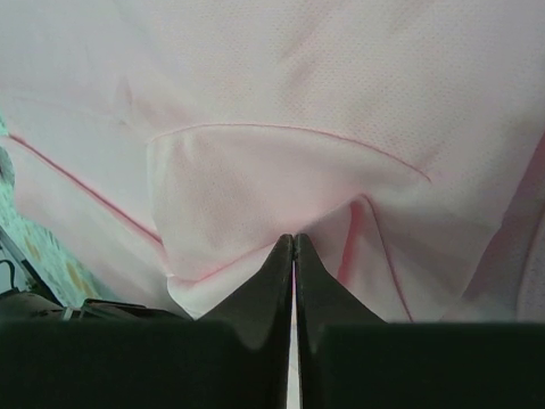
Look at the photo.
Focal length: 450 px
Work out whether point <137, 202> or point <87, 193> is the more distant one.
Between point <137, 202> and point <87, 193>, the greater distance from the camera belongs to point <87, 193>.
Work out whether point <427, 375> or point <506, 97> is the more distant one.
Between point <427, 375> and point <506, 97>, the greater distance from the camera belongs to point <506, 97>.
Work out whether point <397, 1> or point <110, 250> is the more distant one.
Between point <397, 1> and point <110, 250>, the greater distance from the camera belongs to point <110, 250>.
